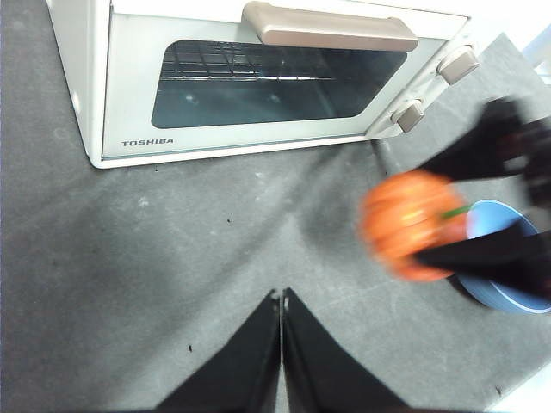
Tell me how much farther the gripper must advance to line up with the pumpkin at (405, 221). Roughly 14.9 cm
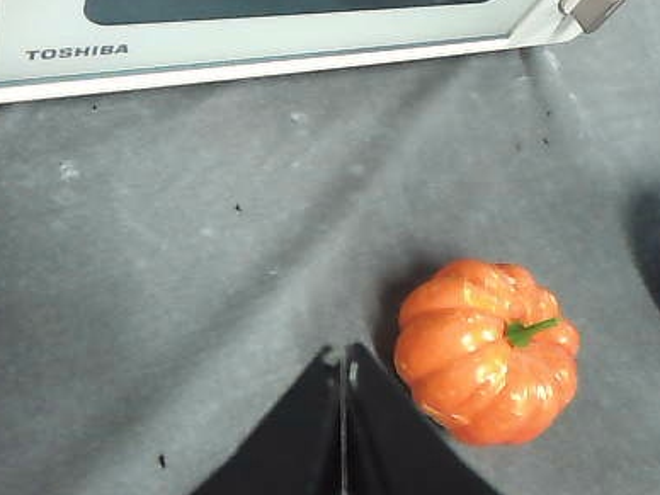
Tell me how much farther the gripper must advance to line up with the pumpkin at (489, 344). Roughly 18.4 cm
